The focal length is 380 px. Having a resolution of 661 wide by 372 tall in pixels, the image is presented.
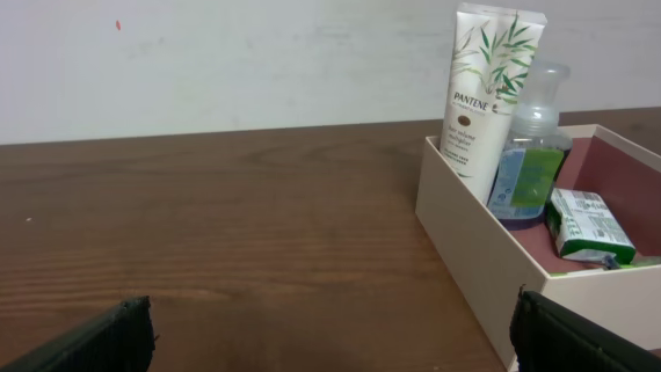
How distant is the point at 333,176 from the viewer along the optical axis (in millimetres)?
487

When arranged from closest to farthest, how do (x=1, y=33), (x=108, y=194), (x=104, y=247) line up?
(x=104, y=247) → (x=108, y=194) → (x=1, y=33)

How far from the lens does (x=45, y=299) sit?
314mm

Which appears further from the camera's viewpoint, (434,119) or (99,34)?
(434,119)

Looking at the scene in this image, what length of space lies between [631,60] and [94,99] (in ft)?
2.864

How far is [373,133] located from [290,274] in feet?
1.048

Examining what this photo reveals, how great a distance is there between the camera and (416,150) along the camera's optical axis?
54.7cm

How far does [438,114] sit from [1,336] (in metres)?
0.615

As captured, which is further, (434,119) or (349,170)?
(434,119)

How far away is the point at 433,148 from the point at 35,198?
46.0 centimetres

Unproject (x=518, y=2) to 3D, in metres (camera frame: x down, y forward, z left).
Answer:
(-0.275, 0.560, -0.283)

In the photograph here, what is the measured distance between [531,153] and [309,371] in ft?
0.854

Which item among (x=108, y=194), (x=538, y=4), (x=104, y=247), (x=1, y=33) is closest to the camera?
(x=104, y=247)

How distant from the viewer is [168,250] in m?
0.366

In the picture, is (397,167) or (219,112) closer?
(397,167)

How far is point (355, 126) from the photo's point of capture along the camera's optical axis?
0.623 m

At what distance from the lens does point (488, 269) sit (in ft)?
0.883

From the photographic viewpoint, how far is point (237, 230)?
1.292 ft

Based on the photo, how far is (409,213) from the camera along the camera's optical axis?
16.44 inches

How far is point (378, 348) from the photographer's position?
10.94 inches

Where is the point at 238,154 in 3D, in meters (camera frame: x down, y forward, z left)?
(-0.045, 0.538, 0.132)

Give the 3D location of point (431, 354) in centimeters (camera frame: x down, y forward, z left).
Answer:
(12.1, 27.3, -7.3)

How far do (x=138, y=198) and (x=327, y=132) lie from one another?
29.1 cm
